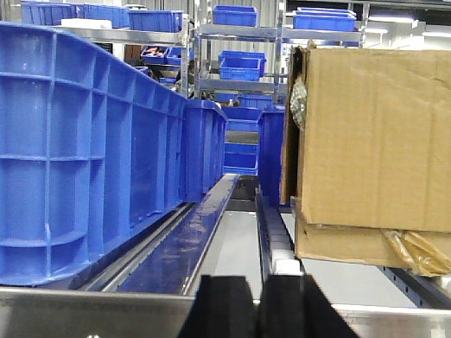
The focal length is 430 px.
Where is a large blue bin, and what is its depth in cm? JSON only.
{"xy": [79, 130], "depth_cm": 29.5}
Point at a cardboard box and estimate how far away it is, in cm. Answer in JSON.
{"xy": [414, 143], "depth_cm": 36.7}
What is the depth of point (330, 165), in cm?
37.6
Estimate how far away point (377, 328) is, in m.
0.23
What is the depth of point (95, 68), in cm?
30.3
